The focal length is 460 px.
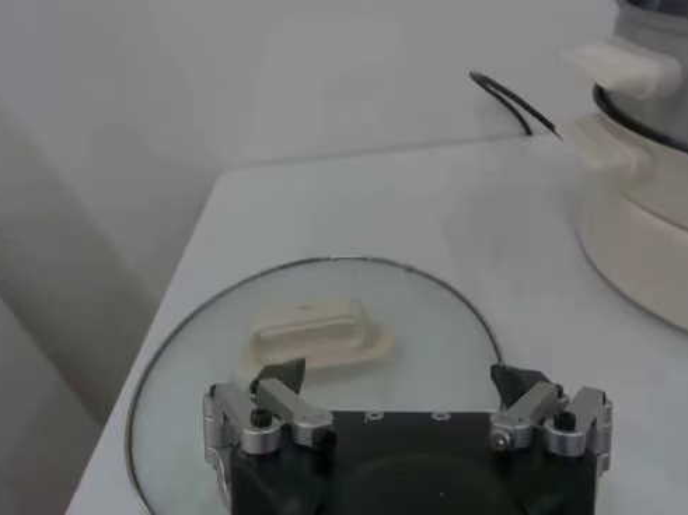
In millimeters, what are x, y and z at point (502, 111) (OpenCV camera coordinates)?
(224, -207, 637)

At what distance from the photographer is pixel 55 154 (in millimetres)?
640

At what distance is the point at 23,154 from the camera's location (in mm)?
637

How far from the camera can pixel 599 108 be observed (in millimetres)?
358

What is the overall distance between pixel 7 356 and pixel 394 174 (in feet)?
1.82

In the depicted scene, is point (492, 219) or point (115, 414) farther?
point (492, 219)

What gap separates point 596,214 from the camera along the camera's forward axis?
39.9cm

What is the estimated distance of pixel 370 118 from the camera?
0.64 metres

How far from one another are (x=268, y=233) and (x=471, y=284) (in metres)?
0.24

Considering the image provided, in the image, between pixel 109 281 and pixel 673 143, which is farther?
pixel 109 281

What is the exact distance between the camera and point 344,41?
0.58 meters

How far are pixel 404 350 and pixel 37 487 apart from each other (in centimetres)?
59.0

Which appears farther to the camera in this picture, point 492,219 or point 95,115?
point 95,115

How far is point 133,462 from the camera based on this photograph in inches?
12.43

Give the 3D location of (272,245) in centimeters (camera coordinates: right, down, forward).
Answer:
(-7.7, -1.3, 51.0)

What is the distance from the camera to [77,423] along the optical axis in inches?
29.14

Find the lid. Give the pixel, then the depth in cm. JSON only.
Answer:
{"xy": [315, 350], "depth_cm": 33.6}

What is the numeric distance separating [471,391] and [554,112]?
0.48 m
